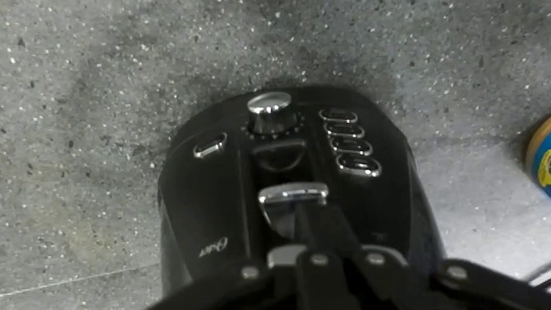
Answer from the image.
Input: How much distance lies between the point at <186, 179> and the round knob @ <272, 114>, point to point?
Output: Roughly 58 mm in a straight line.
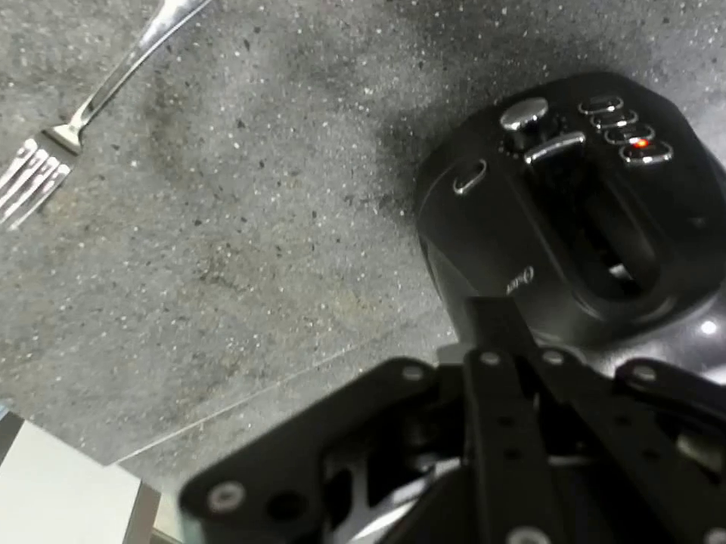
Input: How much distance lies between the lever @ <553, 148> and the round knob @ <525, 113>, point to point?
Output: Roughly 23 mm in a straight line.
